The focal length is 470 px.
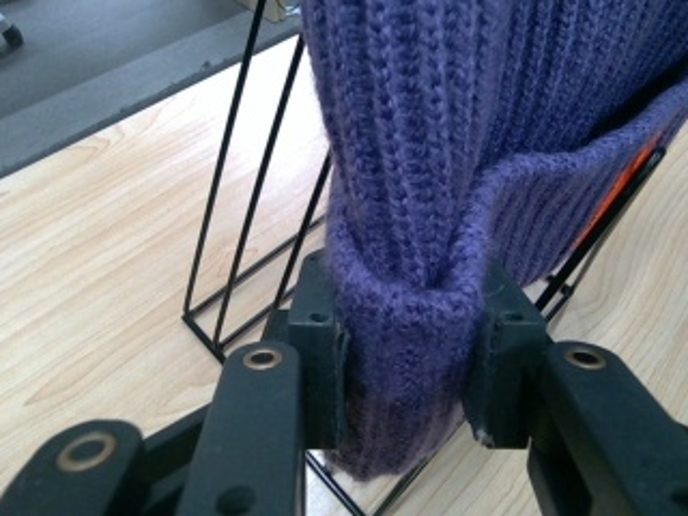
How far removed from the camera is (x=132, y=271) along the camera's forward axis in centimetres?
30.5

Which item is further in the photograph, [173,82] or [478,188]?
[173,82]

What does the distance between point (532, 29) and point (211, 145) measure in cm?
33.6

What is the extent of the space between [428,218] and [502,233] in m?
0.030

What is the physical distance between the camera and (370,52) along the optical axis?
0.201 ft

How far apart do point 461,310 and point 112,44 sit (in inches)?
68.27

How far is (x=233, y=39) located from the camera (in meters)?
1.507

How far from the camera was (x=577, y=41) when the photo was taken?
0.079 m

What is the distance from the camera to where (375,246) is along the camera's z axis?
0.248 feet

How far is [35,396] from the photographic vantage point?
0.843 feet

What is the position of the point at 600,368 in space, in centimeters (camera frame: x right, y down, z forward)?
(3.7, 1.6, 6.7)

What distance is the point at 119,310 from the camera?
0.289 metres

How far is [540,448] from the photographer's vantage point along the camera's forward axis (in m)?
0.072

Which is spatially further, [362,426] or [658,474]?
[362,426]

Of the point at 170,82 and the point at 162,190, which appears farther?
the point at 170,82

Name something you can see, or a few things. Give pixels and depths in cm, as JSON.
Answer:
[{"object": "worktop", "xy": [54, 267], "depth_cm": 30.6}, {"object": "cuff", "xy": [409, 323], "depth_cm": 7.3}]

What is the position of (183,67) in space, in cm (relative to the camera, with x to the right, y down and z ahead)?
(-48.4, -57.6, 141.1)
